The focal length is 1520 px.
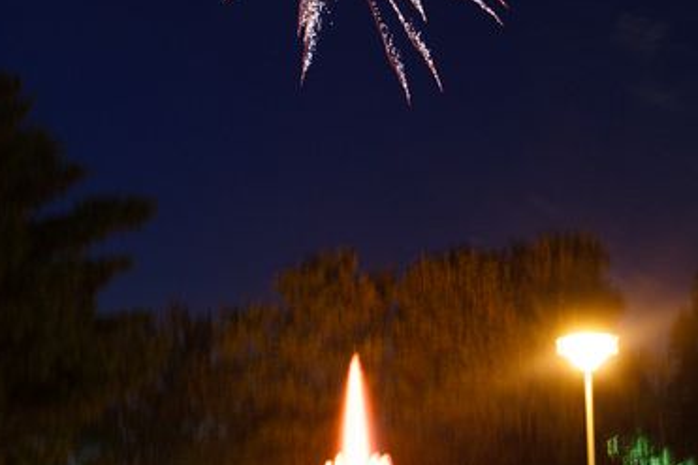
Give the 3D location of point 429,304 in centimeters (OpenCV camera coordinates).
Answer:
(301, 265, 5650)

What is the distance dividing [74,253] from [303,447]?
112ft

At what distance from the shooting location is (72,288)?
67.3 ft

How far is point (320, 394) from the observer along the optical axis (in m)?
56.0

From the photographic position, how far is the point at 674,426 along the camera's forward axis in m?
56.5

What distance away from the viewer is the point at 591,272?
56.2 m

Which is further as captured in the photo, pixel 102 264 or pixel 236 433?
pixel 236 433

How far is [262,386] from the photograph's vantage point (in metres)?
56.0

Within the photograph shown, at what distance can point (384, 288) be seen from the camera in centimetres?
5844

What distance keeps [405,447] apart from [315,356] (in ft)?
17.0

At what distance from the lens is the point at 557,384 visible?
5404 centimetres

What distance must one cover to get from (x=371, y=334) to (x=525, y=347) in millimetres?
6160

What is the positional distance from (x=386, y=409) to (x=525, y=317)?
6.08m

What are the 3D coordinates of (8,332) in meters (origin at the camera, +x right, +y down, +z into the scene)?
(-4.35, 1.27, 19.64)

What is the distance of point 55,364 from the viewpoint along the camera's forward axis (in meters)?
20.3

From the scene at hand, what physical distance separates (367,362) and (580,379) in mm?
7874

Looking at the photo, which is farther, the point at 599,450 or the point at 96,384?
the point at 599,450

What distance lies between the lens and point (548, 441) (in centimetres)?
5372

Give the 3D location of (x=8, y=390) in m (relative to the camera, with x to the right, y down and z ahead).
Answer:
(-4.41, 2.05, 19.95)

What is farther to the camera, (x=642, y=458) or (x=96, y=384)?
(x=642, y=458)

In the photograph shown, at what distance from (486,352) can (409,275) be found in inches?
184
